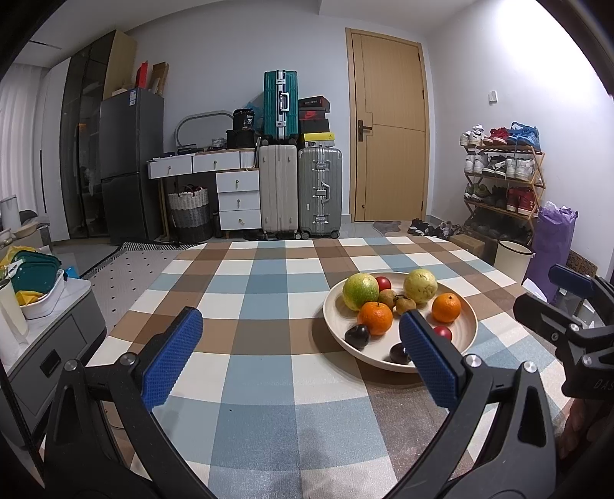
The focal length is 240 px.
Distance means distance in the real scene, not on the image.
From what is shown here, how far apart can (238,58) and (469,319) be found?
260.6 centimetres

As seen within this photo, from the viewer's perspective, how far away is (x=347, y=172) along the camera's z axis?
89.62 inches

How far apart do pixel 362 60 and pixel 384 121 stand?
0.715 meters

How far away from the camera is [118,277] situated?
1215 millimetres

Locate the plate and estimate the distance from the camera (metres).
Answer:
[466, 326], 0.221 metres

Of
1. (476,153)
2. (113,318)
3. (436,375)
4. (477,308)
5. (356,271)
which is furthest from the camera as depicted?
(476,153)

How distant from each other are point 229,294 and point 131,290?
1.174m

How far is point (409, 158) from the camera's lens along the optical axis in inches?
88.96

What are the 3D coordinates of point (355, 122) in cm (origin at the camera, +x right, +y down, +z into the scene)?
(54.5, -117.5, 210.4)

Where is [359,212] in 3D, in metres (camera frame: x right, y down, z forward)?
(0.619, -0.288, 2.424)

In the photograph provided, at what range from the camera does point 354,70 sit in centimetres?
191.1

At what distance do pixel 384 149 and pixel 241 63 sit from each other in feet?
5.616

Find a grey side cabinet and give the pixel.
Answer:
[58,338]

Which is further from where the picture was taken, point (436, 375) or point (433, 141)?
point (433, 141)

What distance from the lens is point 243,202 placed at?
1821 millimetres

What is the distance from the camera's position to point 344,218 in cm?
242.2

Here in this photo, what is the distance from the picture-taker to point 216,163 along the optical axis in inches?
66.81

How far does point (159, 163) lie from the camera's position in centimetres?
161.4

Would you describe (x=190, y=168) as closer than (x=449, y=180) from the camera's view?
Yes
